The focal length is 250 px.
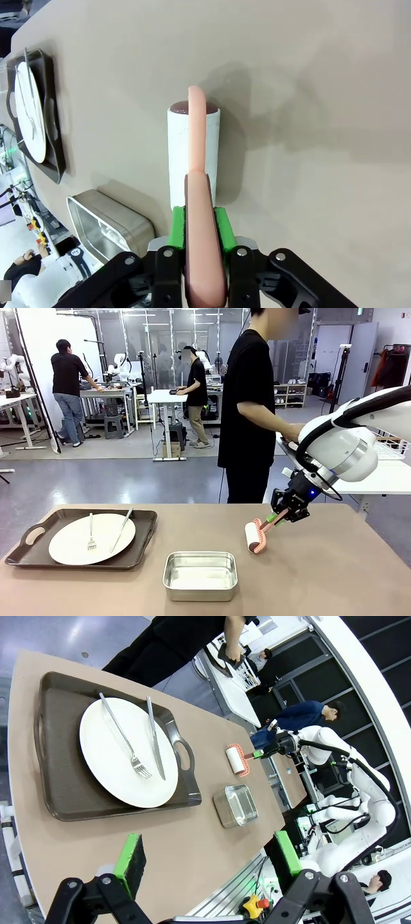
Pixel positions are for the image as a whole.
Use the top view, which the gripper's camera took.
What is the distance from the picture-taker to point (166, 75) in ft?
0.793

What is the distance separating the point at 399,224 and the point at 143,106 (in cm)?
28.6

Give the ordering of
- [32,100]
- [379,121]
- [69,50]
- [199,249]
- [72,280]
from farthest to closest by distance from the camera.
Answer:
1. [72,280]
2. [32,100]
3. [69,50]
4. [379,121]
5. [199,249]

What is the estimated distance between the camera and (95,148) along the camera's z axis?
1.209ft

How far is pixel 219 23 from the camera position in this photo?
0.192m

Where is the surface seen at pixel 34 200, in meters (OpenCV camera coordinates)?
(-1.262, 0.342, 1.494)

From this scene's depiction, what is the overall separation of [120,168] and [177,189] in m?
0.175

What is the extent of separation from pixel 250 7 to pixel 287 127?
10.3cm

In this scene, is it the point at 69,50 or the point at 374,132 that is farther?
the point at 69,50

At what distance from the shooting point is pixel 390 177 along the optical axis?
15.0 centimetres

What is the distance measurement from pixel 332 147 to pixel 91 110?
32.7cm

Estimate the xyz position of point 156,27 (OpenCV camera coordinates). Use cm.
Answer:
(-5.1, -13.1, 22.9)

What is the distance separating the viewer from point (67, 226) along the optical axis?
24.59 inches

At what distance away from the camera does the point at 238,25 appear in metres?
0.183

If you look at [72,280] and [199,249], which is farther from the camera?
[72,280]

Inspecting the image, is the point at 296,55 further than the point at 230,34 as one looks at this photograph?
No

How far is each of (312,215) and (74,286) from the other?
0.837 metres

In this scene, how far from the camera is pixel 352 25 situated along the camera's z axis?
0.441 ft

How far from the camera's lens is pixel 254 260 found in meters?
0.098

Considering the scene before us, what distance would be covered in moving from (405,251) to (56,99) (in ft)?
1.861

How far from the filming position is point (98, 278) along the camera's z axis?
8.5cm

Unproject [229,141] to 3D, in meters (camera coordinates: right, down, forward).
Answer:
(0.022, -0.012, 0.224)

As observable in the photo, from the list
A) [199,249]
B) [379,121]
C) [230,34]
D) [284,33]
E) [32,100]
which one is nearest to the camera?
[199,249]
